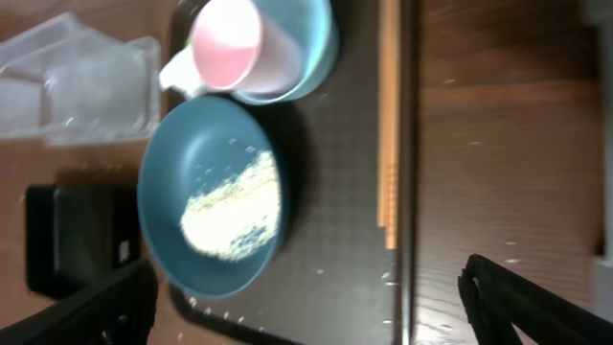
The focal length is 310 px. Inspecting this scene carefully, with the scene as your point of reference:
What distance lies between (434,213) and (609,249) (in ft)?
0.348

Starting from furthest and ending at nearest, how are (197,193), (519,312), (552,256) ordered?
(197,193)
(552,256)
(519,312)

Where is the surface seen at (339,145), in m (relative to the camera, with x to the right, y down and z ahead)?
(0.034, -0.024, 0.292)

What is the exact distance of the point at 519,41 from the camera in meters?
0.225

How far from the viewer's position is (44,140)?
0.589 meters

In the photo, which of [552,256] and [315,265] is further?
[315,265]

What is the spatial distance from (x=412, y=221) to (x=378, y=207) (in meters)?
0.030

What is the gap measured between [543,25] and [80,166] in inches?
25.08

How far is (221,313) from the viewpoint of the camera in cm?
36.6

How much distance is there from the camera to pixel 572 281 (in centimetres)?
21.0

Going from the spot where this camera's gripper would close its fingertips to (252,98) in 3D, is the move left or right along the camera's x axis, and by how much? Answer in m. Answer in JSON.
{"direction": "left", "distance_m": 0.047}

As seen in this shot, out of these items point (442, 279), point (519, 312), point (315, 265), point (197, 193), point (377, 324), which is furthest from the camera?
point (197, 193)

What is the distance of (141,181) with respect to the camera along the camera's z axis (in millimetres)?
361

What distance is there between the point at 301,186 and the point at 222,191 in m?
0.101

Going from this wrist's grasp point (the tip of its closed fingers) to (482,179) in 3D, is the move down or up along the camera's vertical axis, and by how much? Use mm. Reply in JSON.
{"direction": "up", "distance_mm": 28}

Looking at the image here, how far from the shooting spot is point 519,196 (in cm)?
22.5

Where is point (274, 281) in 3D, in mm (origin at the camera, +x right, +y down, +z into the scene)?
(-31, 116, 328)

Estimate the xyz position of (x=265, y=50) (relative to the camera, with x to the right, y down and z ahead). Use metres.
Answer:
(-0.029, -0.092, 0.236)

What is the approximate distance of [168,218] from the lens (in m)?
0.377

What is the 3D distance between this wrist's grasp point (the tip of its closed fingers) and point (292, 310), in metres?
0.247

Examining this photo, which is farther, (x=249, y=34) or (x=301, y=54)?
(x=301, y=54)

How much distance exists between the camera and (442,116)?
0.251 m

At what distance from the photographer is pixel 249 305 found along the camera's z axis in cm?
34.5

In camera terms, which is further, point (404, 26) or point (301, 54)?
point (301, 54)

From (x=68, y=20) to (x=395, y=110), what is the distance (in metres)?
0.376

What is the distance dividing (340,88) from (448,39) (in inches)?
3.82

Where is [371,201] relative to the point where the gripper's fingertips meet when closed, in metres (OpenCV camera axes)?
(0.060, -0.008, 0.182)
